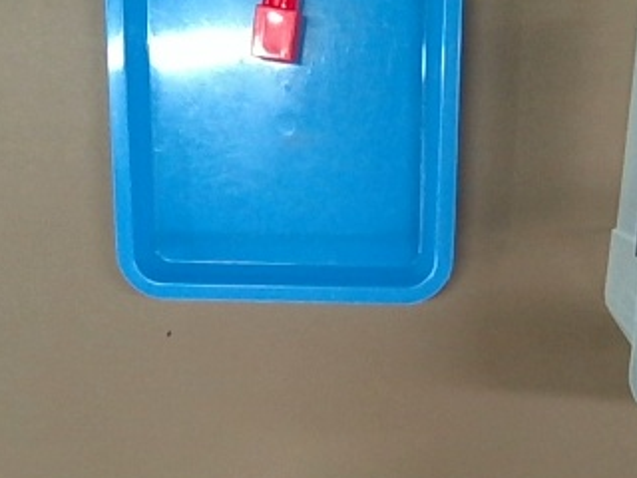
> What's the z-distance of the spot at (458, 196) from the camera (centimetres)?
Approximately 60.9 cm.
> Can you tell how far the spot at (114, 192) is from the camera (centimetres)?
Approximately 61.1 cm.
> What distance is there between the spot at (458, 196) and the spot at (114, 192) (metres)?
Approximately 0.271 m.
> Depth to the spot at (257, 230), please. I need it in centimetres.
Approximately 62.9 cm.
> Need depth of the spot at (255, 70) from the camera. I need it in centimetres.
Approximately 60.8 cm.
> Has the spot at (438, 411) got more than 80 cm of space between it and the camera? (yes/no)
No.
